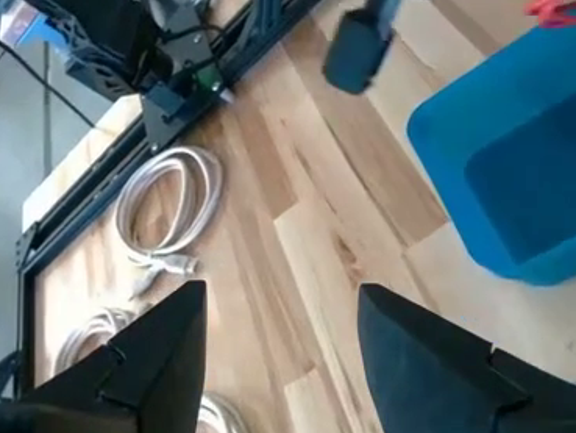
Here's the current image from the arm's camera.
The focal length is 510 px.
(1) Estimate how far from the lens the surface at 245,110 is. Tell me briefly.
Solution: 560 mm from the camera.
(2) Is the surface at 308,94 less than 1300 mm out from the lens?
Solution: Yes
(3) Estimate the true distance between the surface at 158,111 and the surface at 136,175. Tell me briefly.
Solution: About 86 mm.
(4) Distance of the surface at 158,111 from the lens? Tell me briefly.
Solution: Its depth is about 624 mm.
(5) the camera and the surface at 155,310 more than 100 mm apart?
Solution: No
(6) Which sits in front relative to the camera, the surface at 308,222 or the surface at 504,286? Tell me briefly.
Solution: The closer one is the surface at 504,286.
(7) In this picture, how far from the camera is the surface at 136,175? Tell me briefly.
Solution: 608 mm, roughly.
